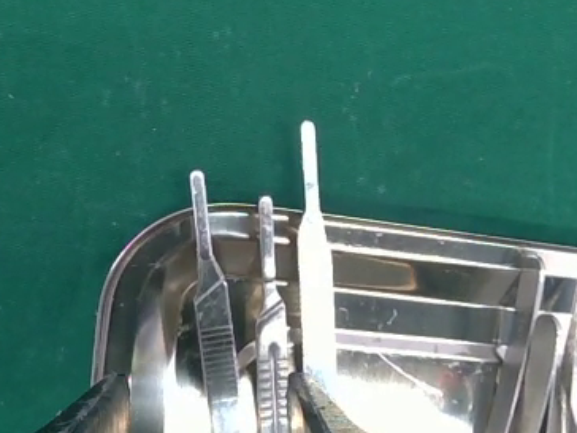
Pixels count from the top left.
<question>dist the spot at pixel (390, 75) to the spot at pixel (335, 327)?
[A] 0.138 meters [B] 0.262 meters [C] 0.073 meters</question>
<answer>C</answer>
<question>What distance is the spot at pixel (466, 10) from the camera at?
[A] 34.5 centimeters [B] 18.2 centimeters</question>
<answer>B</answer>
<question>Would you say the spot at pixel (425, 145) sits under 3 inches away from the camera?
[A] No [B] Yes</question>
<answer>A</answer>
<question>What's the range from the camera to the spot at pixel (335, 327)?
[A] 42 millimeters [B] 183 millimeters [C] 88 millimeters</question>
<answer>B</answer>
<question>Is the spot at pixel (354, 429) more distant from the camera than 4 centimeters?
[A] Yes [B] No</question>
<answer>A</answer>
